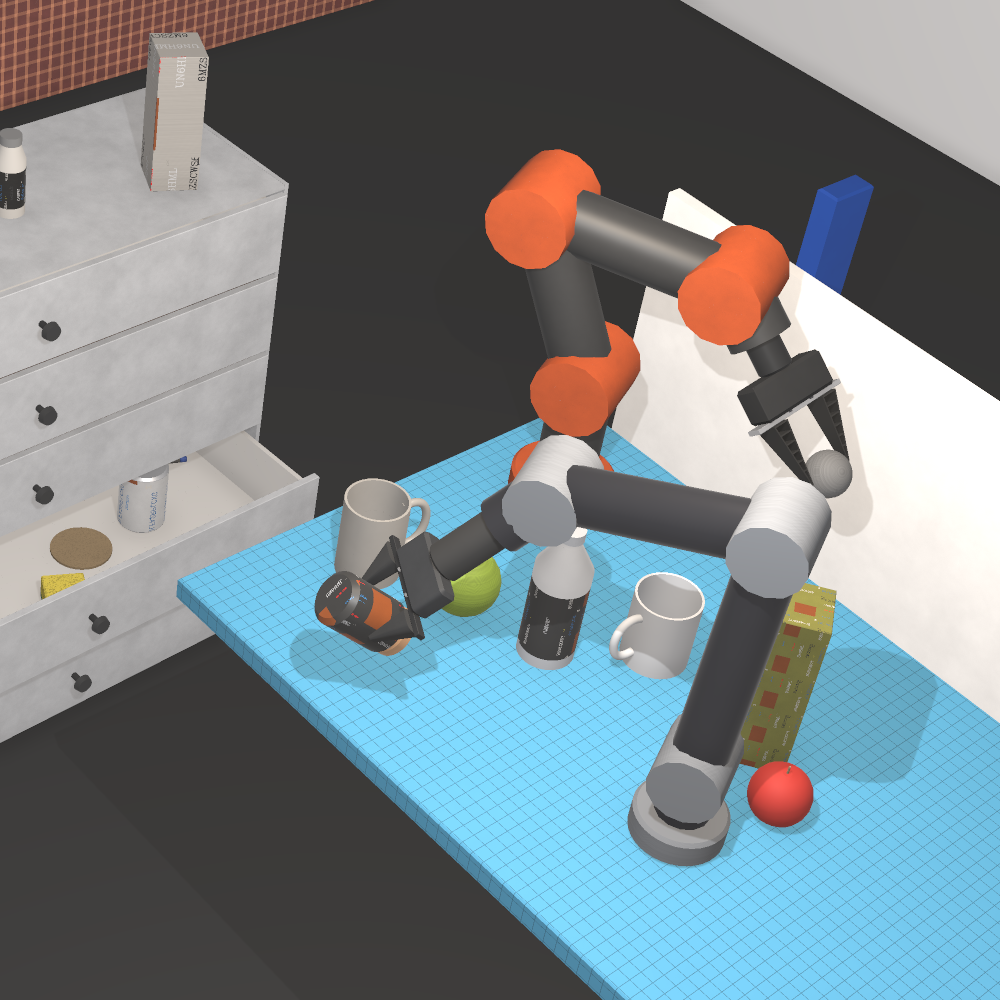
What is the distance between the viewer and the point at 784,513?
2.034 metres

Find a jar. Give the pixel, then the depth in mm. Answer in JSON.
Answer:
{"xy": [358, 611], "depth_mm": 2271}

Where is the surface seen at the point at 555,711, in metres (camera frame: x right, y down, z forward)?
(0.061, 0.234, 2.440)

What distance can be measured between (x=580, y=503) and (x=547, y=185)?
1.523 feet

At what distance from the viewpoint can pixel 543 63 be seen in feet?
16.914

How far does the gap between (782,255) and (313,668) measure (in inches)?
28.08

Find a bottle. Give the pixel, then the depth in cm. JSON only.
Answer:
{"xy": [556, 604], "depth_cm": 242.7}

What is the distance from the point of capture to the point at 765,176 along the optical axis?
491.4 cm

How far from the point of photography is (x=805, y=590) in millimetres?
2335

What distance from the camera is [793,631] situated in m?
2.295

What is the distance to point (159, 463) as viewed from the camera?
3.328 m

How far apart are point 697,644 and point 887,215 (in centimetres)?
251.6

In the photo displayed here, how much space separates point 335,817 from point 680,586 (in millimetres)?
931

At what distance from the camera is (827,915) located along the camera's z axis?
2.272 metres

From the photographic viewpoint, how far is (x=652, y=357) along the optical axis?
291.6 cm

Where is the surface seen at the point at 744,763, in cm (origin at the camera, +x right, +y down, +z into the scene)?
(26.8, 28.9, 242.0)

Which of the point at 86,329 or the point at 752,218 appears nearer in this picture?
the point at 86,329

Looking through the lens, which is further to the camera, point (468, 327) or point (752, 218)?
point (752, 218)

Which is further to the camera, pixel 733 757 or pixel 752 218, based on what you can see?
pixel 752 218
